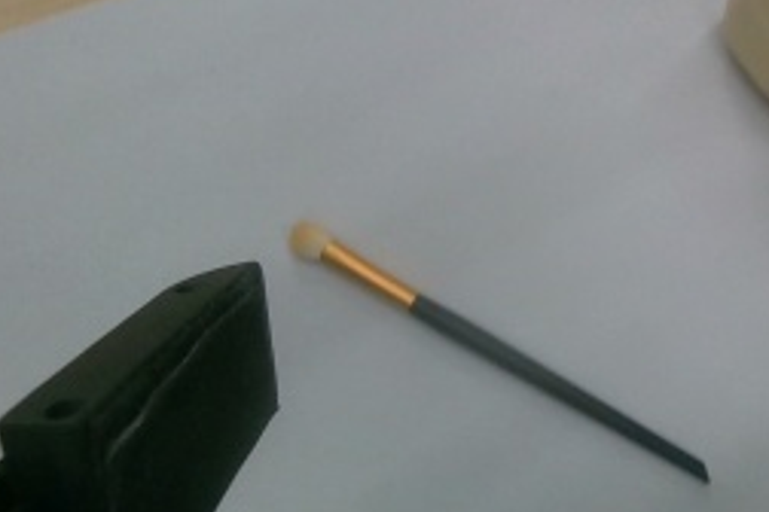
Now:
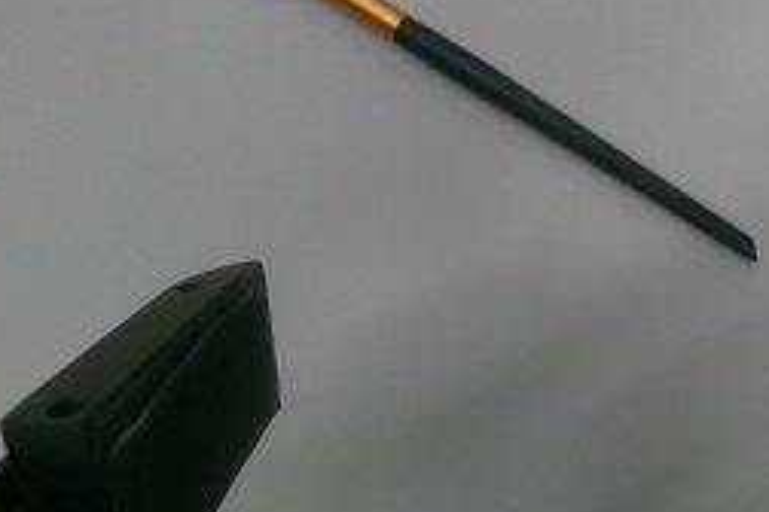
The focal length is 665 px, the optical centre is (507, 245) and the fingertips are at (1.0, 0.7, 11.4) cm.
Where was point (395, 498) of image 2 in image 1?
out of view
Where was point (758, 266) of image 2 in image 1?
[711, 487]
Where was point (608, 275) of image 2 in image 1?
[586, 500]
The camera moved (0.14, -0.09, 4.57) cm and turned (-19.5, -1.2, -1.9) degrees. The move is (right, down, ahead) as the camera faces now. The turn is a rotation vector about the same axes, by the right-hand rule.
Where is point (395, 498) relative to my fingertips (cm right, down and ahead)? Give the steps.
Match in image 1: out of view, so can't triangulate
Depth ≈ 16.7 cm
Right of the camera = (x - centre x) × depth / focal length = (395 - 507) × 16.7 / 665 = -2.8 cm
Down from the camera = (y - centre y) × depth / focal length = (498 - 245) × 16.7 / 665 = 6.4 cm
From the fingertips = (right, down, depth) - fingertips = (-2.8, 6.4, 16.7) - (1.0, 0.7, 11.4) = (-3.8, 5.7, 5.3) cm
Would closing now pinch that exact spot? no
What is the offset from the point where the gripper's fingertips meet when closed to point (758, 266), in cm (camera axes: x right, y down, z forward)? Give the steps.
Match in image 1: (711, 487)
Lens distortion: small
With the camera's turn undone = (711, 487) rotated by (19.5, 1.2, 1.9) degrees = (709, 258)
Disparity in x = 709 - 758 = -49 px
Pixels from centre = 709 - 507 = 202 px
Depth = (focal length × move right - pixels from centre × move ahead) / disparity = (665 × 0.14 - 202 × 4.57) / (-49) = (93.1 - 923.14) / (-49) = -830.04 / (-49) = 16.9 cm
Right of the camera = (x - centre x) × depth / focal length = (758 - 507) × 16.9 / 665 = 6.4 cm
Down from the camera = (y - centre y) × depth / focal length = (266 - 245) × 16.9 / 665 = 0.5 cm
From the fingertips = (right, down, depth) - fingertips = (6.4, 0.5, 16.9) - (1.0, 0.7, 11.4) = (5.4, -0.2, 5.5) cm
Would closing now pinch that exact spot? no
